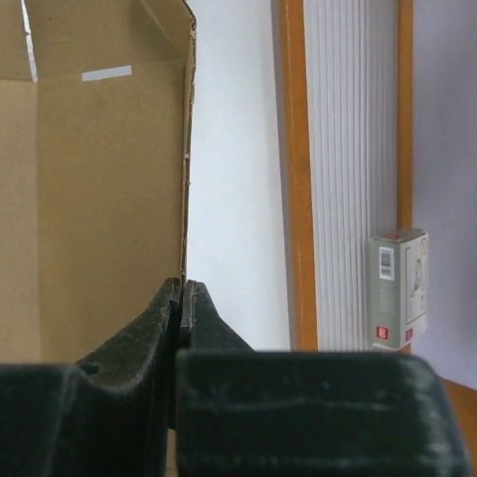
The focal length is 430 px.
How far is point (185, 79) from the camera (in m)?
0.17
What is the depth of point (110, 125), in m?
0.20
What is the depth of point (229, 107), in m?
0.33
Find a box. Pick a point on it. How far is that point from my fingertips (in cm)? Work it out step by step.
Where the fingertips would meet: at (186, 290), depth ≈ 14.9 cm
Box: at (397, 250), depth ≈ 40.7 cm
Ahead = object depth - fingertip depth = 40.7 - 14.9 = 25.8 cm
Right of the fingertips ≈ 19.1 cm
Down from the fingertips ≈ -0.5 cm
Total distance = sqrt(ahead^2 + right^2 + down^2) = sqrt(25.8^2 + 19.1^2 + (-0.5)^2) = 32.1 cm
